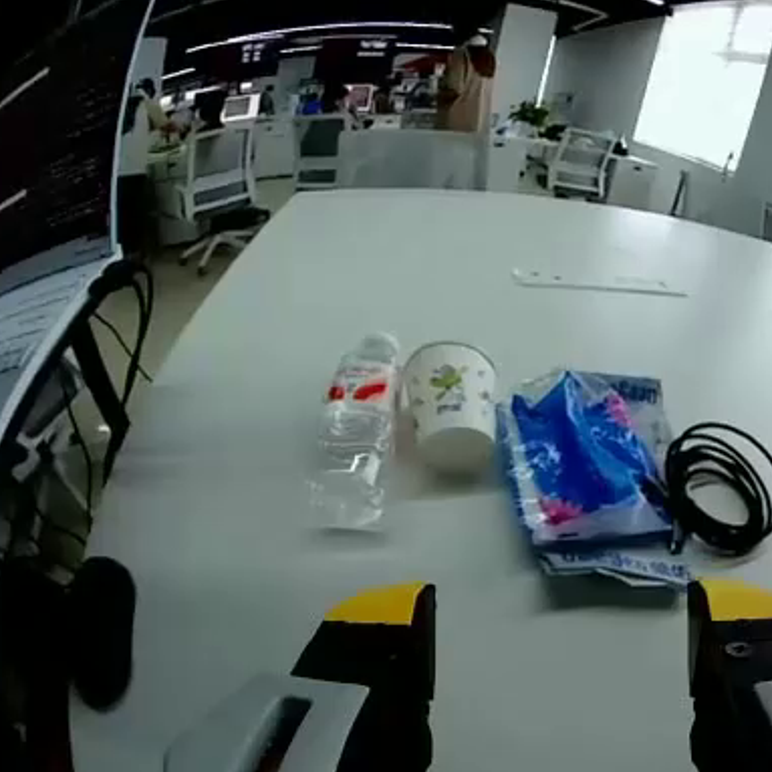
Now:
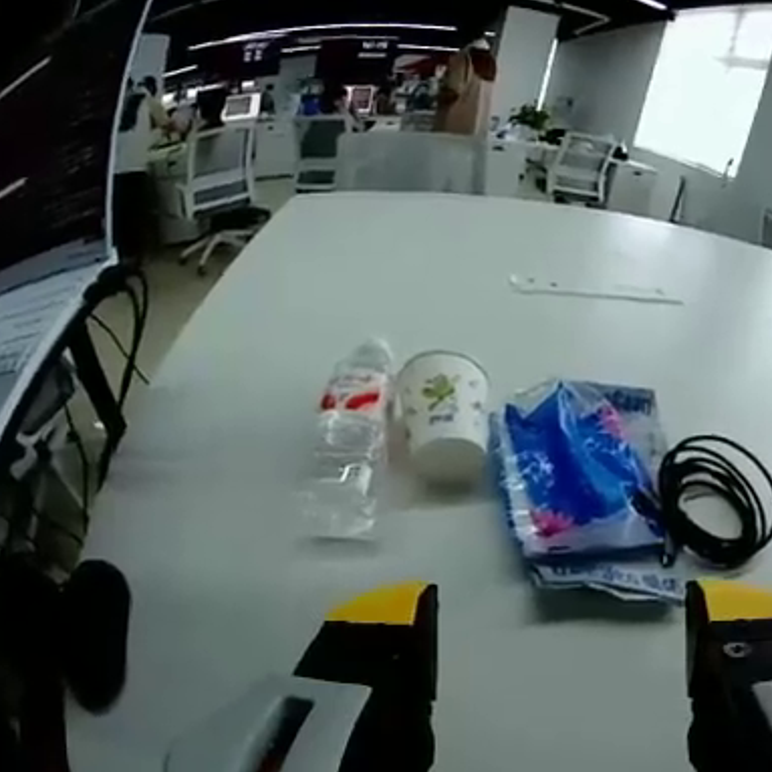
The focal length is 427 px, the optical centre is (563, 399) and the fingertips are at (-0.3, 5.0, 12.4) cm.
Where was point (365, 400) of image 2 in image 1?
[373, 391]
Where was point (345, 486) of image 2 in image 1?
[353, 477]
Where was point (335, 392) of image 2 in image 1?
[343, 382]
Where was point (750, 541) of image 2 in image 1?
[757, 528]
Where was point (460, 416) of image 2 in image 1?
[468, 405]
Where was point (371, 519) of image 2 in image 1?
[379, 509]
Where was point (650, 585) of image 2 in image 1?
[658, 572]
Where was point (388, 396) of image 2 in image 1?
[395, 386]
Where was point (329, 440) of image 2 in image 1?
[336, 431]
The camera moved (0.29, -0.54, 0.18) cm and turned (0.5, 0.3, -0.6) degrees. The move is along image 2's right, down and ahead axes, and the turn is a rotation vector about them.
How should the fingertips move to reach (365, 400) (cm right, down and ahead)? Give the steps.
Match in image 1: (373, 391)
Lens distortion: too large to triangulate
Depth: about 26.4 cm
Right of the camera: about -13.2 cm
Down from the camera: about 0.1 cm
Offset = (right, down, depth) - fingertips = (-13.2, 0.1, 26.4) - (-0.3, 5.0, 12.4) = (-12.9, -4.9, 14.0) cm
Between the fingers? no
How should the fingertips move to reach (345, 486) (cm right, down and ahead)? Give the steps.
Match in image 1: (353, 477)
Lens distortion: too large to triangulate
Depth: about 25.7 cm
Right of the camera: about -14.7 cm
Down from the camera: about 5.9 cm
Offset = (right, down, depth) - fingertips = (-14.7, 5.9, 25.7) - (-0.3, 5.0, 12.4) = (-14.4, 0.9, 13.3) cm
Between the fingers? no
